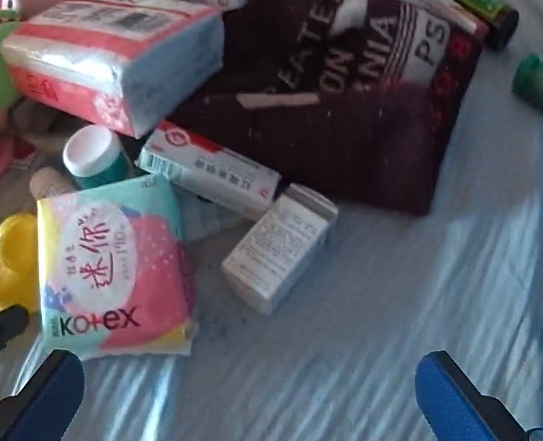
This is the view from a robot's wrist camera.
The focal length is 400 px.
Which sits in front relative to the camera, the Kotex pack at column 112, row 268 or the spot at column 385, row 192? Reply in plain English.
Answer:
Comparing the Kotex pack at column 112, row 268 and the spot at column 385, row 192, the smaller distance from the camera belongs to the Kotex pack at column 112, row 268.
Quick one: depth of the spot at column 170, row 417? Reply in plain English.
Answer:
The range from the camera to the spot at column 170, row 417 is 186 mm.
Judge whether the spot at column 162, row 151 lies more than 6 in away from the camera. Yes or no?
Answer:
yes
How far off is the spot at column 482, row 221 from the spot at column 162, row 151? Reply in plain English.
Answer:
A straight line from the spot at column 162, row 151 to the spot at column 482, row 221 would be 202 mm long.
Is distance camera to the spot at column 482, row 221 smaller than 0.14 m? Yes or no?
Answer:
no
